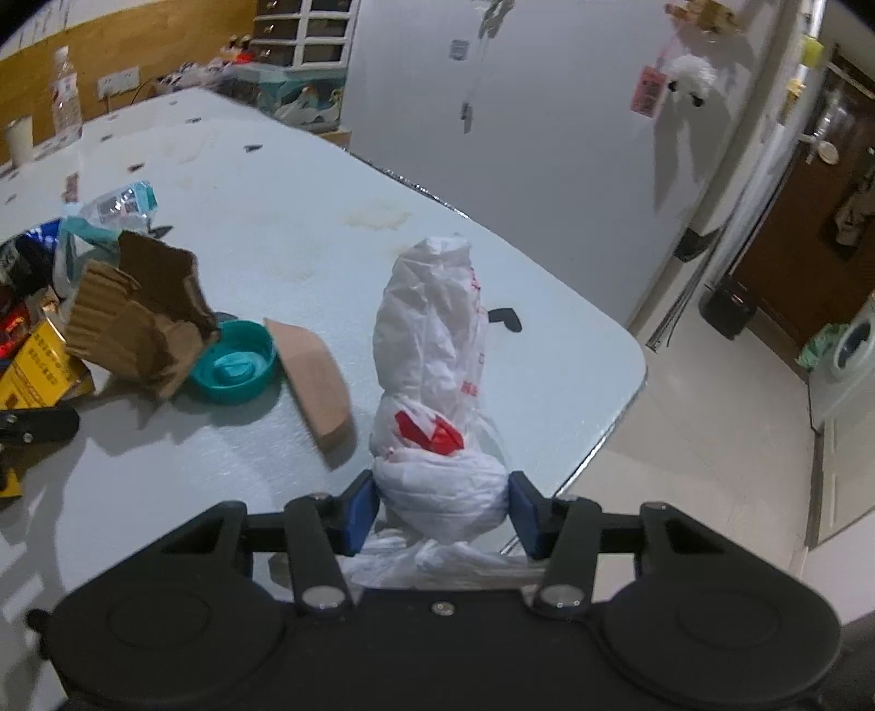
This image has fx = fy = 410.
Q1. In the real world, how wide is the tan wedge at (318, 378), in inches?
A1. Maybe 1.0 inches.

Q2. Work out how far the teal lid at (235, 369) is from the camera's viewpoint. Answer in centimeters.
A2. That's 20.1 centimeters.

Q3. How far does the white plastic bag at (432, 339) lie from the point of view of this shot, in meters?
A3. About 0.138 meters from the camera.

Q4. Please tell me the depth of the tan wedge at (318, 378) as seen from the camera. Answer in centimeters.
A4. 19.8 centimeters or so.

